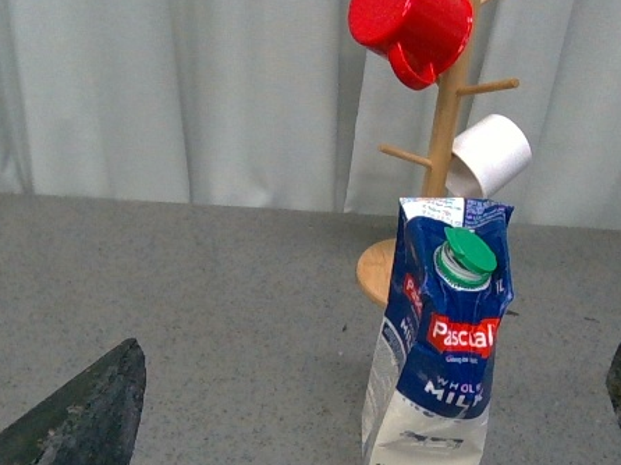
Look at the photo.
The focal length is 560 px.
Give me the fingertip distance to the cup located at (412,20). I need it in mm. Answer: 350 millimetres
